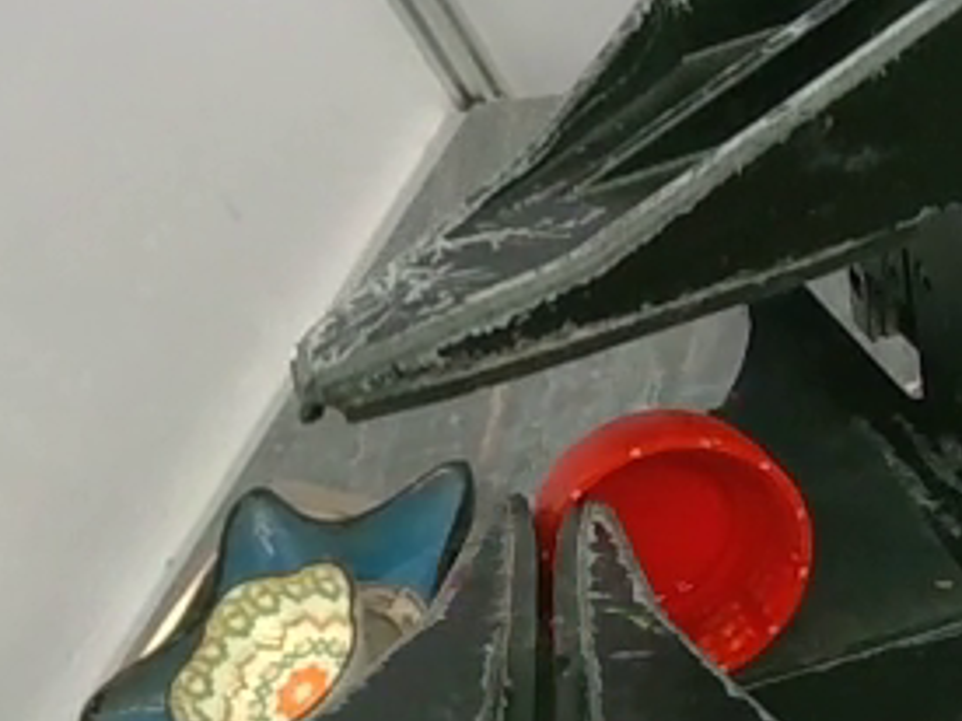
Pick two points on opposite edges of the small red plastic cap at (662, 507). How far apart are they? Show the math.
Real size ≈ 3.1 cm
Edge pixels: (569, 452), (803, 592)
Size in pixels = √((803 − 569)² + (592 − 452)²) = 273 px
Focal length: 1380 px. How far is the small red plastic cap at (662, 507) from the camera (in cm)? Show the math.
Depth = focal length × real size ÷ size in pixels = 1380 × 3.1 ÷ 273 = 15.7 cm
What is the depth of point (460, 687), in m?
0.10
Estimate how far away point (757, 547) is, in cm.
15.3
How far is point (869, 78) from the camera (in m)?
0.13
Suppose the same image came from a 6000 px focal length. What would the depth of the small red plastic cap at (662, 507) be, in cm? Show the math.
Depth = focal length × real size ÷ size in pixels = 6000 × 3.1 ÷ 273 = 68.1 cm
